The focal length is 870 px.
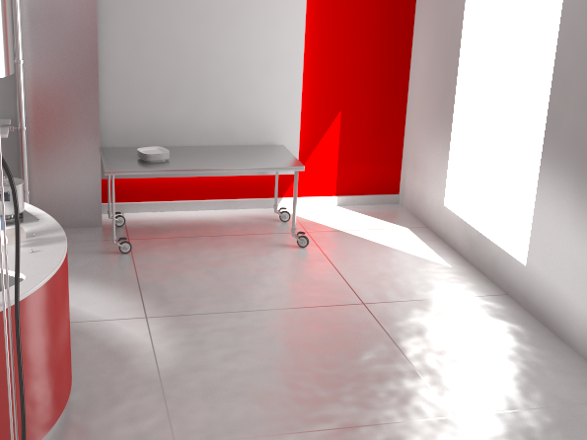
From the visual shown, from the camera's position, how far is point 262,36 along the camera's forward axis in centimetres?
725

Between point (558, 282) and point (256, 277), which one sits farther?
point (256, 277)

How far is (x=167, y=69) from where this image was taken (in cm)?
714

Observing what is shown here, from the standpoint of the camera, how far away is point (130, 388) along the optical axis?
15.9 feet

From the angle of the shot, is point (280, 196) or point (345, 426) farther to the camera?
point (280, 196)

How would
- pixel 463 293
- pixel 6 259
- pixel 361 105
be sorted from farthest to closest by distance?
pixel 361 105, pixel 463 293, pixel 6 259

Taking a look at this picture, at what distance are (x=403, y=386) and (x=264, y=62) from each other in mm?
3347

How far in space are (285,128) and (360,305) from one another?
82.5 inches

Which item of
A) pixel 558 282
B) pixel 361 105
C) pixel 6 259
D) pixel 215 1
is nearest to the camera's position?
pixel 6 259

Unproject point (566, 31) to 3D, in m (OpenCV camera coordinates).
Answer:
(1.72, -1.19, 5.50)

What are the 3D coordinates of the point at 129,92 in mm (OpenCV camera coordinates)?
(-1334, -1041, 7122)

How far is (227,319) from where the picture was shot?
5763 millimetres

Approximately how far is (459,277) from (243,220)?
204 cm

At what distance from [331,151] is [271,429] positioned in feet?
12.9

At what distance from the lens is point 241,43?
722 centimetres

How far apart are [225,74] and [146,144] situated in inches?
34.6

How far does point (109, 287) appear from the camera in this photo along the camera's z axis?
6.16 metres

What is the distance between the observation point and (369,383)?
16.5 feet

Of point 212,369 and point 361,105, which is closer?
point 212,369

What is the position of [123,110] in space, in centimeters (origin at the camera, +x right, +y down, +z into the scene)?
(-139, -89, 716)

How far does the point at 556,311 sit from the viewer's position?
5.74 m

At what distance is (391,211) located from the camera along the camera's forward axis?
814cm

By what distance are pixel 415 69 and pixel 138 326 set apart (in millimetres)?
3690
